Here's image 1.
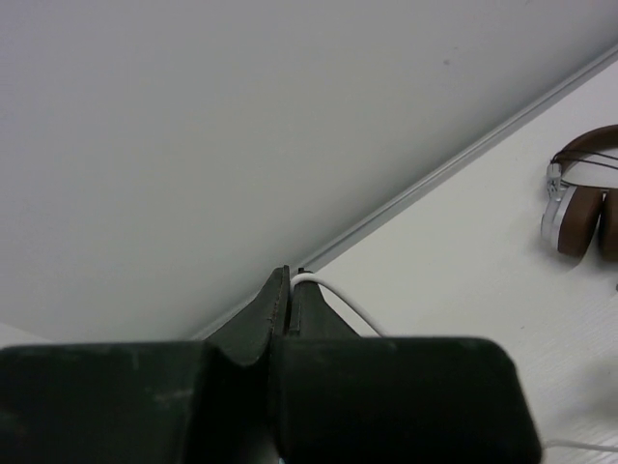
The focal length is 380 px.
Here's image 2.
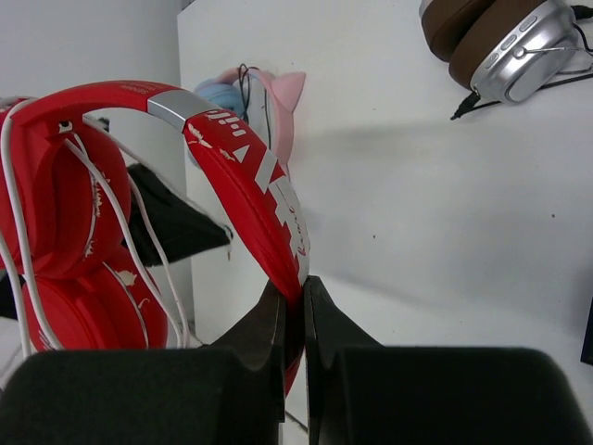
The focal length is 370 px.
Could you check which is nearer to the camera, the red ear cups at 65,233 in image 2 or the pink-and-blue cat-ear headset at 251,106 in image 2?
the red ear cups
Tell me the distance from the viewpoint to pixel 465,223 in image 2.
about 327 mm
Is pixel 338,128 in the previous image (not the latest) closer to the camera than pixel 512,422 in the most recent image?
no
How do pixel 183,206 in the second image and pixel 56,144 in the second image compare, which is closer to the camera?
pixel 56,144 in the second image
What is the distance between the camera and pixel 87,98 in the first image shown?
about 408 mm
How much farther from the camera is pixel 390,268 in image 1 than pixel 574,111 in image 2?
308 mm
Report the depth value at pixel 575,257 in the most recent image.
about 264 mm
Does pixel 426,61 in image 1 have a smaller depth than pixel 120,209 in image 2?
no
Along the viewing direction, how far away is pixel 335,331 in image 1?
about 86 mm
